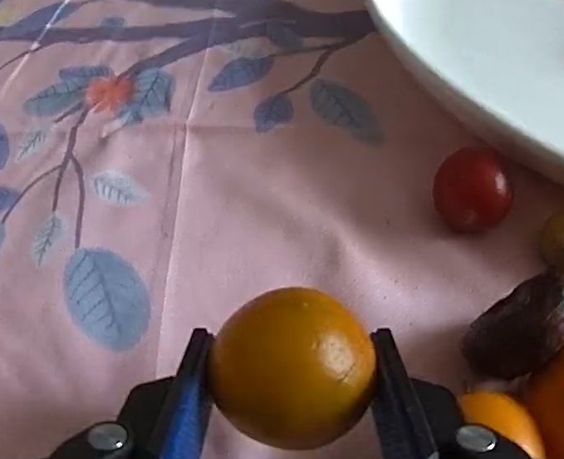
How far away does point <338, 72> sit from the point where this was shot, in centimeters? In this image, the depth of point <338, 72> is roughly 23.7 cm.
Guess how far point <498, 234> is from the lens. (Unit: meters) From the lens, point <498, 234> is about 0.183 m away.
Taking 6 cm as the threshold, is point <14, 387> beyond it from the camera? Yes
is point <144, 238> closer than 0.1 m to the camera No
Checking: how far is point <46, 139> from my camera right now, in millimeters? The camera sees point <46, 139> at a depth of 208 mm.
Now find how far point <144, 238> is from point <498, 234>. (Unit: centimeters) The estimated distance from point <144, 238> to point <498, 234> is 13.2 cm.
